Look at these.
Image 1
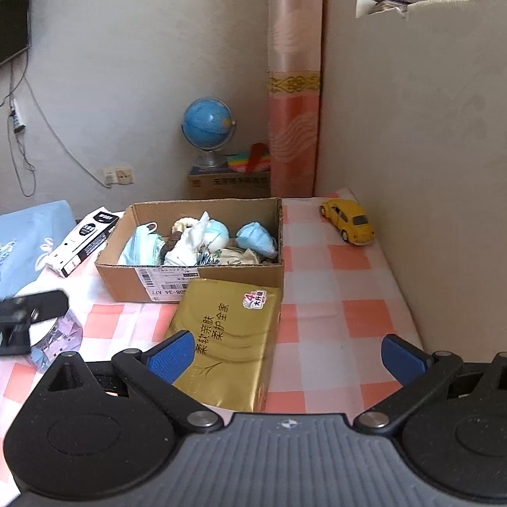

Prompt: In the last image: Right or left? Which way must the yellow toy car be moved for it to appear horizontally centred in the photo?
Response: Left.

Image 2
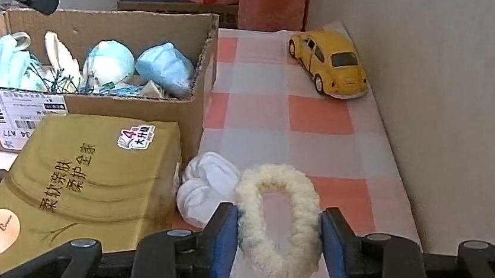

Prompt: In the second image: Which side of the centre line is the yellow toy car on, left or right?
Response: Right.

